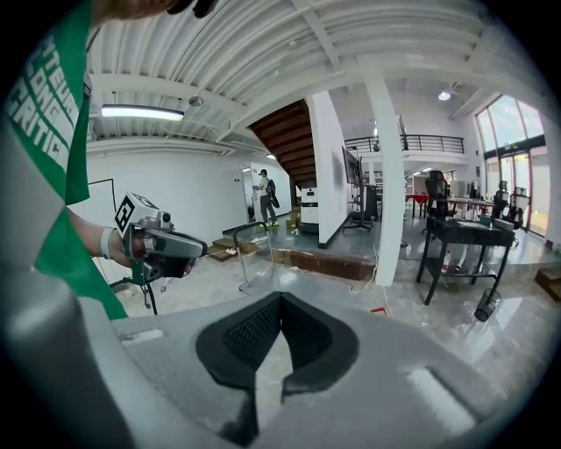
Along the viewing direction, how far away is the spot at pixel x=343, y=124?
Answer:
496 centimetres
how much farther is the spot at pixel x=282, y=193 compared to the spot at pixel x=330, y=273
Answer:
370 centimetres
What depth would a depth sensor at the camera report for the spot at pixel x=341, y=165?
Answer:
283 centimetres
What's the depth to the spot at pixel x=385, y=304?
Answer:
106 centimetres
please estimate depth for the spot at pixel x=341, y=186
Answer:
278 centimetres
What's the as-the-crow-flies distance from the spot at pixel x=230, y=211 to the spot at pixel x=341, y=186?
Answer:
297 centimetres
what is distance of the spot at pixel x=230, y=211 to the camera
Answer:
367 centimetres
